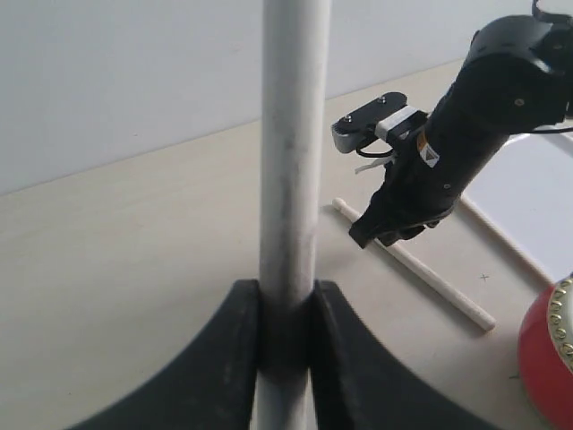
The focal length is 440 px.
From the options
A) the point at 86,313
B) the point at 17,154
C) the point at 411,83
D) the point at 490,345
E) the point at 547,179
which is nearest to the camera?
the point at 490,345

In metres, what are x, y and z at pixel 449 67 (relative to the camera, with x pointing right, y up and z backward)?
(0.278, 0.215, -0.749)

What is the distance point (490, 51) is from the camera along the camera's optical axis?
0.289 metres

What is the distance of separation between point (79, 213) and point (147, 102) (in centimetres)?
17.9

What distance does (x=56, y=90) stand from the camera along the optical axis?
1.871 ft

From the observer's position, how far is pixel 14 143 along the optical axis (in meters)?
0.603

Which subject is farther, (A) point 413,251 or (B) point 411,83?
(B) point 411,83

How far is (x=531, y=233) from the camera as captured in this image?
19.88 inches

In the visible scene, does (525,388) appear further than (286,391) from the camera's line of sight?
Yes

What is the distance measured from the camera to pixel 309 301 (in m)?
0.105

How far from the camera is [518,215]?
1.720 ft

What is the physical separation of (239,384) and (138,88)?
59.3 centimetres

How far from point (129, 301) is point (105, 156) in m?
0.258

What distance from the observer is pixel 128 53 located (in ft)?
1.862

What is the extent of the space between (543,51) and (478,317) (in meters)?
0.273

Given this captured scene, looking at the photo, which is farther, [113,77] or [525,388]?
[113,77]

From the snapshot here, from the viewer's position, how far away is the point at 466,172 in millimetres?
351

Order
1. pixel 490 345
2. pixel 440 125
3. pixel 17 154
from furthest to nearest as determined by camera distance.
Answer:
pixel 17 154 → pixel 490 345 → pixel 440 125

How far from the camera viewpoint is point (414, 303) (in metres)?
0.463

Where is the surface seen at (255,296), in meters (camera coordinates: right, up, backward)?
(-0.007, -0.024, -0.104)

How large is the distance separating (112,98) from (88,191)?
0.455 ft

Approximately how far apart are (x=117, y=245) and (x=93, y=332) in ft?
0.382

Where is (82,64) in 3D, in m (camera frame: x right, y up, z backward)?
(-0.254, 0.165, -0.559)
